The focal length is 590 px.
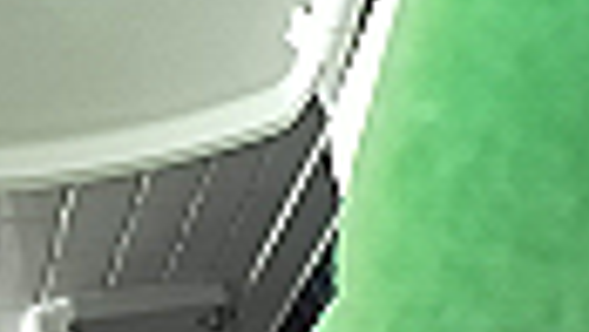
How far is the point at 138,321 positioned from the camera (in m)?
0.89

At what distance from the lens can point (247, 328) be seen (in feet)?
3.63

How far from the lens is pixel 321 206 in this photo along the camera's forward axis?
95.0 cm

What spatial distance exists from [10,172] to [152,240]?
57.1 cm

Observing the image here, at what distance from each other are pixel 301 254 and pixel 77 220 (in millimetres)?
392

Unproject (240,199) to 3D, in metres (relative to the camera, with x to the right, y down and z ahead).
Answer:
(-0.072, 0.047, 0.854)

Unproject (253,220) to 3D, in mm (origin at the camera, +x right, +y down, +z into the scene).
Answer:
(-56, 79, 900)

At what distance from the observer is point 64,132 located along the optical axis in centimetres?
28.5

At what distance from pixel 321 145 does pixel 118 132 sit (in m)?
0.57

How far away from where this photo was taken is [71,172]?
0.28 metres

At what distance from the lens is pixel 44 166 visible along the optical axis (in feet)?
0.90

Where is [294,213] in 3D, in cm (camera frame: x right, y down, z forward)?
(0.3, 7.3, 93.2)

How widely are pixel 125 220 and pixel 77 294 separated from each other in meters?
0.14

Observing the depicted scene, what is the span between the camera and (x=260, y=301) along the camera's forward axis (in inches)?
41.84

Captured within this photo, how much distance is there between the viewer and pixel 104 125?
0.936 ft

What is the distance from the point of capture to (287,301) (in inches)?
43.46
